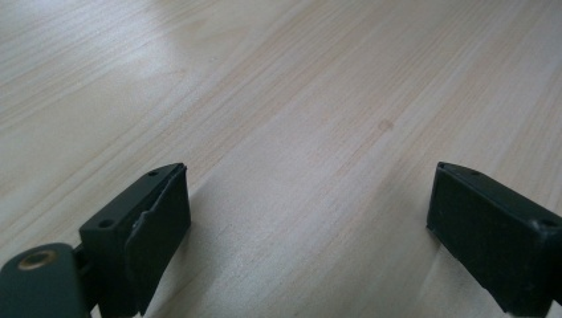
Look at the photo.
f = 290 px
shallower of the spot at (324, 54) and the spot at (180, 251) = spot at (180, 251)
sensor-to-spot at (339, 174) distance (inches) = 4.4
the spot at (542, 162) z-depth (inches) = 4.5
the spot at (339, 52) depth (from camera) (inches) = 5.6
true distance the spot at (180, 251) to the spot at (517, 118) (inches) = 5.8
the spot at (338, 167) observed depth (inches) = 4.4
